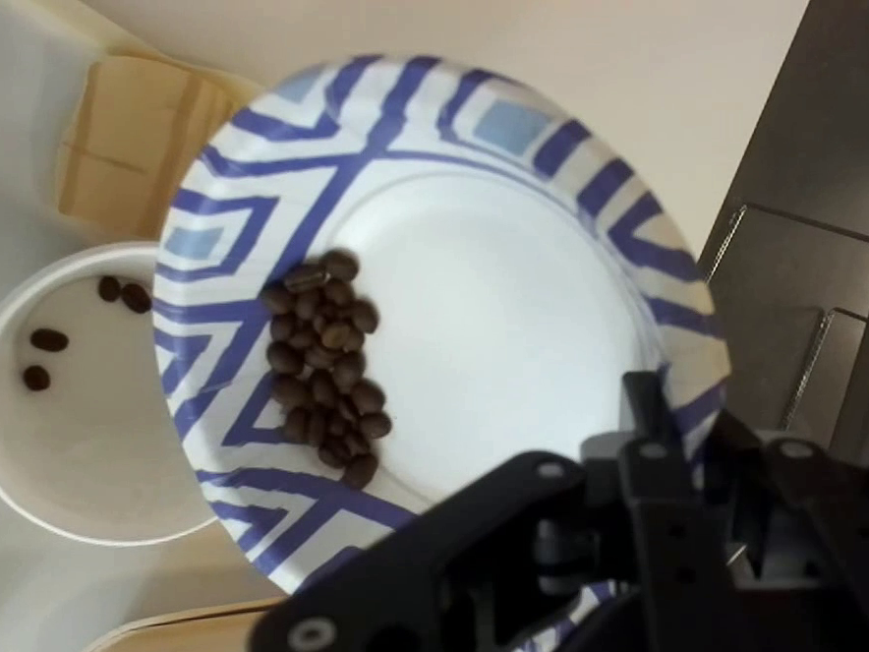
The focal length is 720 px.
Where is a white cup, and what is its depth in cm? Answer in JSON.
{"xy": [90, 473], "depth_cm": 24.8}
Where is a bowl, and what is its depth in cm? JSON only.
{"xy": [503, 325], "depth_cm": 20.3}
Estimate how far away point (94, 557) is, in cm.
31.4
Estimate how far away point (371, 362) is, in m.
0.219
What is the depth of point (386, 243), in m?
0.204
